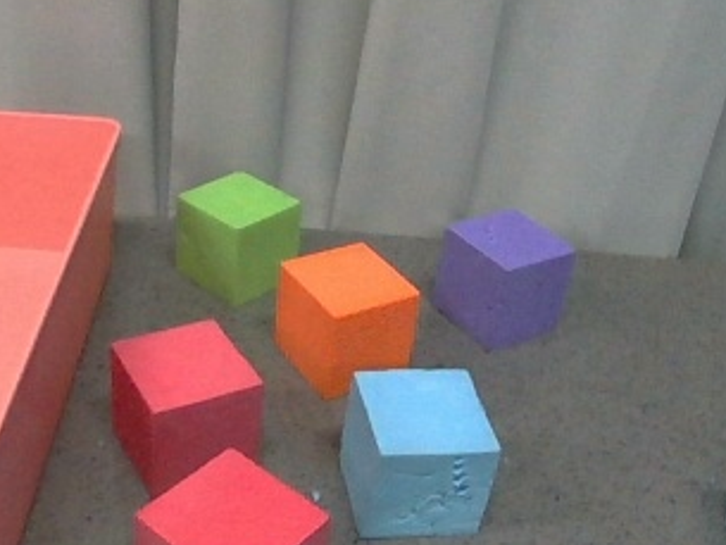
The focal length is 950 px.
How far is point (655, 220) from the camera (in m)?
0.702
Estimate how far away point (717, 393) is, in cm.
58.3
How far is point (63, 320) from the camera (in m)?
0.487
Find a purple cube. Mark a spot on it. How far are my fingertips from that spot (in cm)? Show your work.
Where the fingertips would meet: at (340, 491), depth ≈ 10.2 cm
Purple cube: at (508, 270), depth ≈ 56.8 cm
Forward = object depth - fingertip depth = 56.8 - 10.2 = 46.6 cm
Right of the fingertips ≈ 14.8 cm
Down from the fingertips ≈ -4.8 cm
Straight-line distance = √(forward² + right² + down²) = √(46.6² + 14.8² + (-4.8)²) = 49.1 cm
